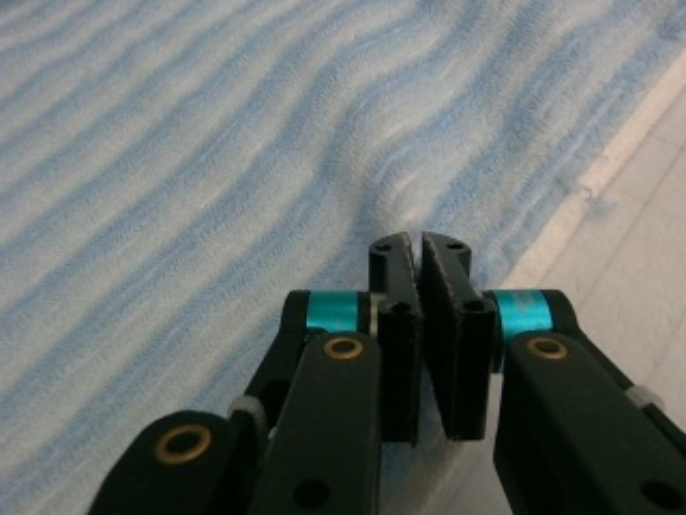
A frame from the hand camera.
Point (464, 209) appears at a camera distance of 12.4 centimetres.
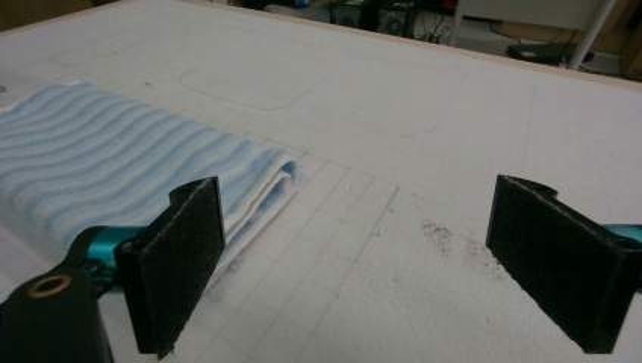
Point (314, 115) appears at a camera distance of 30.3 centimetres.
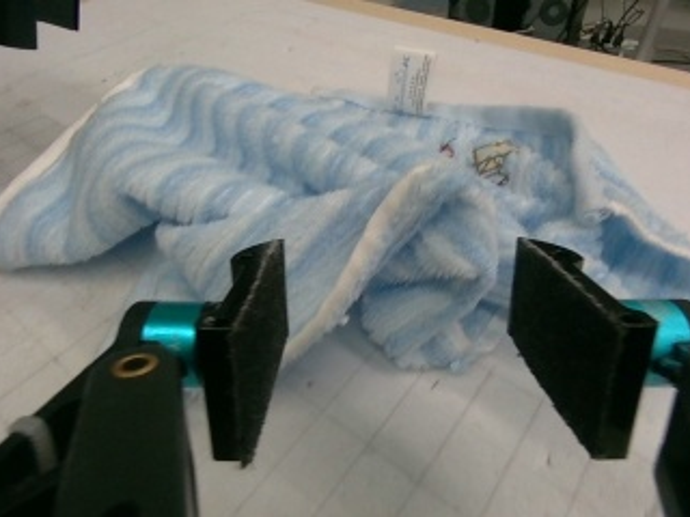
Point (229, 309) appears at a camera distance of 7.4 centimetres.
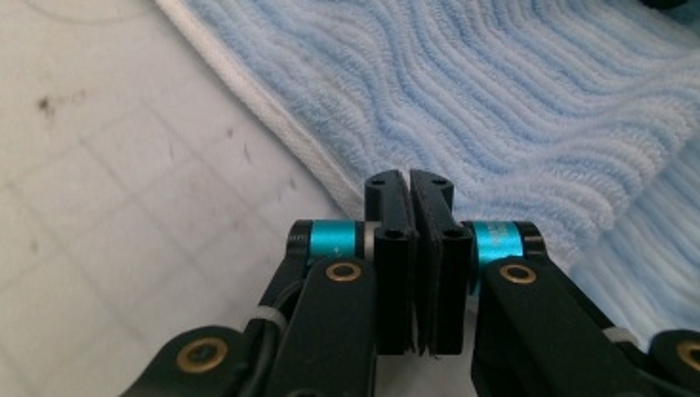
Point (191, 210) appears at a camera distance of 11.2 centimetres.
